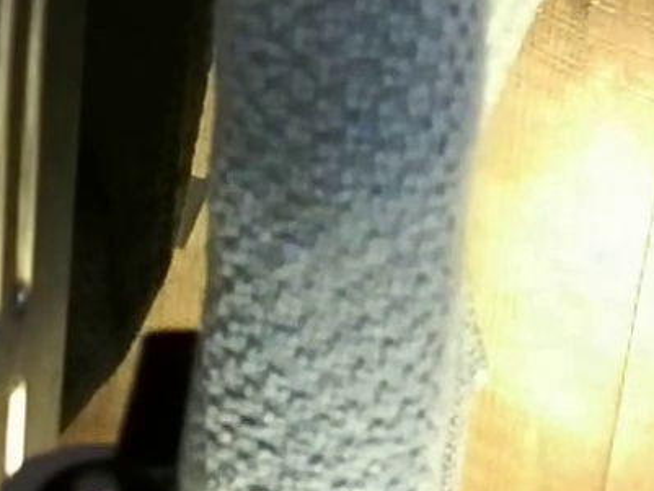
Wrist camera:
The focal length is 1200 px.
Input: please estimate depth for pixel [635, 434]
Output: 101.0 cm
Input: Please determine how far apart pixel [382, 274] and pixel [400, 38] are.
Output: 3.1 cm
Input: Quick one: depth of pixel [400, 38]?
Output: 14.9 cm
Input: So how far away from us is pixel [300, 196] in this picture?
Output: 15.5 cm
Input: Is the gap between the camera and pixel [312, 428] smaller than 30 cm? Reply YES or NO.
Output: YES
